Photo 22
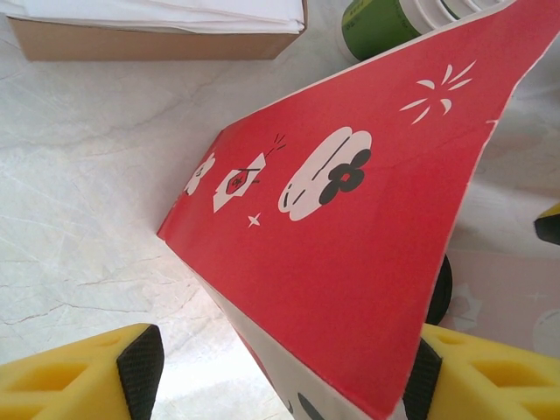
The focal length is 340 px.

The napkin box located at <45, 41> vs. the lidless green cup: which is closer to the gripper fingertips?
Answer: The napkin box.
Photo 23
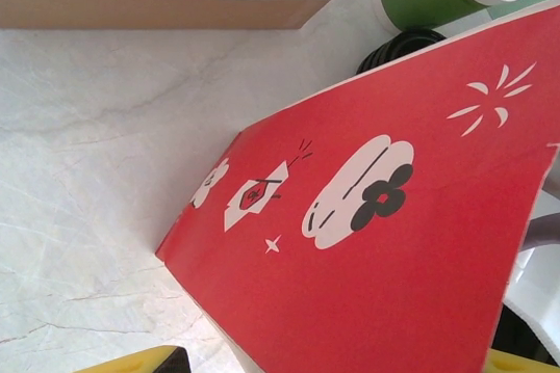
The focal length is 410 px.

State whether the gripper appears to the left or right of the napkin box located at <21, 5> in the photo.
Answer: Right.
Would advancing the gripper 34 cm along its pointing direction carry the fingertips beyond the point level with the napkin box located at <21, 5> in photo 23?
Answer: Yes.
